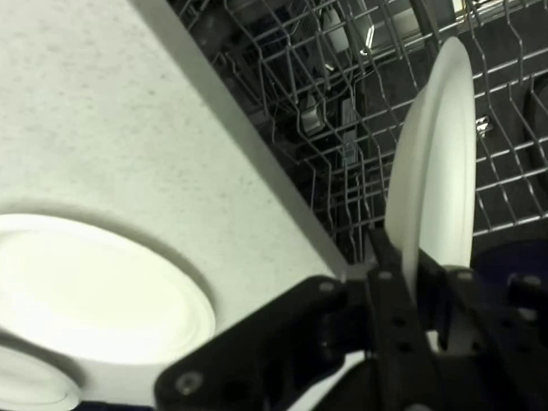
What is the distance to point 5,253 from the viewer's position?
297 millimetres

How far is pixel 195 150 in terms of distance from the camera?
217mm

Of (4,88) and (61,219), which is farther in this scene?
(61,219)

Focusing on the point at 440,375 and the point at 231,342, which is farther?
the point at 231,342

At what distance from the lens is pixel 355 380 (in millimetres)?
88

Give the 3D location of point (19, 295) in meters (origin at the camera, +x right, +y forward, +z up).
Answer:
(-0.189, 0.331, -0.068)

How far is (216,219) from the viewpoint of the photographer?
9.85 inches

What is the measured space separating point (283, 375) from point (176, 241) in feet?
0.586

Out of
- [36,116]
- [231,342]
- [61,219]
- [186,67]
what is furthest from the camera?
[61,219]

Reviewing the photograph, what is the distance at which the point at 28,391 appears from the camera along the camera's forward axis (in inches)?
17.84

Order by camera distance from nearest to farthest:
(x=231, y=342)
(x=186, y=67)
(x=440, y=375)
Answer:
(x=440, y=375), (x=231, y=342), (x=186, y=67)

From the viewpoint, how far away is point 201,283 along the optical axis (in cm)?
29.9

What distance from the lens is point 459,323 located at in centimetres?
10.0

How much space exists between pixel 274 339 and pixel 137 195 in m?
0.169

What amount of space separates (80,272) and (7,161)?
9.6 cm

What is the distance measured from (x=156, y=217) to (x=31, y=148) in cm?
7.3

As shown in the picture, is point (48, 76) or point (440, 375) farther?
point (48, 76)

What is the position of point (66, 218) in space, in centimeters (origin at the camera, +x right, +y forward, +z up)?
(-12.5, 26.7, -0.8)

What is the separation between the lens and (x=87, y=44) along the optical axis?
18.5 centimetres

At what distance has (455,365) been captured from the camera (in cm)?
9.0

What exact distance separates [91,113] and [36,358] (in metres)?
0.290

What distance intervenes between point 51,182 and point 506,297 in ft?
0.774

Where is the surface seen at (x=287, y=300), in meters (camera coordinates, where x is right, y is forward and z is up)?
(0.004, 0.115, -0.026)
